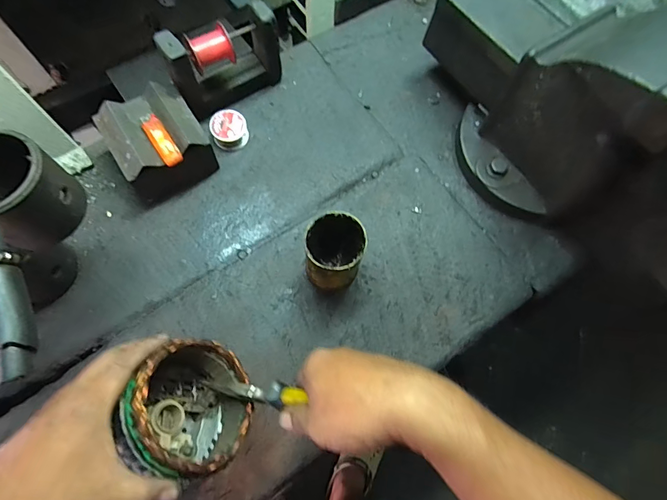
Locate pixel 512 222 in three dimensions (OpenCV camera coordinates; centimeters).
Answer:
(27.4, -4.2, 58.7)

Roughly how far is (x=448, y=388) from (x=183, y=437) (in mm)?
302

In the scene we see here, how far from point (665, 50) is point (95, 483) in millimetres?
638

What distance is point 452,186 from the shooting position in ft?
1.983

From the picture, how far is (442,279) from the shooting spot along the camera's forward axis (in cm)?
55.8

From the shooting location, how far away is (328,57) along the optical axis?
68.6cm

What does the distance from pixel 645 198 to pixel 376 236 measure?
13.19 inches

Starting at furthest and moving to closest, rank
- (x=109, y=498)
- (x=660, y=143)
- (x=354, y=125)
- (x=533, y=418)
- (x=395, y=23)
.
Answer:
(x=533, y=418) → (x=395, y=23) → (x=354, y=125) → (x=660, y=143) → (x=109, y=498)

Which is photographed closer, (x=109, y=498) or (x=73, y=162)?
(x=109, y=498)

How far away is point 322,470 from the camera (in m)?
1.186

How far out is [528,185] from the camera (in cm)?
56.6

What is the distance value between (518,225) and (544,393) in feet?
3.410

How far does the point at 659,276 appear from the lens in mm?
491

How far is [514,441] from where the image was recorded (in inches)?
9.73

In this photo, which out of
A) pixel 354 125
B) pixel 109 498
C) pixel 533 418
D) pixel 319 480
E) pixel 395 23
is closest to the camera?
pixel 109 498

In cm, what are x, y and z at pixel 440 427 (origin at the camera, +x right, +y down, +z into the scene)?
(6.9, 11.4, 24.5)

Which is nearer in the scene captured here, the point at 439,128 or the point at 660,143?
the point at 660,143

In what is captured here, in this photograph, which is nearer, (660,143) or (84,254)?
(660,143)

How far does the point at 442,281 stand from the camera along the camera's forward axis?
1.826ft

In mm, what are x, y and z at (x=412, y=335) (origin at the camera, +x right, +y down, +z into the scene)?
(110, 119, 532)

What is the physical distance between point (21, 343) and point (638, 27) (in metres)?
0.671

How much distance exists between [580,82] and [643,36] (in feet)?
0.260

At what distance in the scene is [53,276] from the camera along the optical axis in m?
0.500
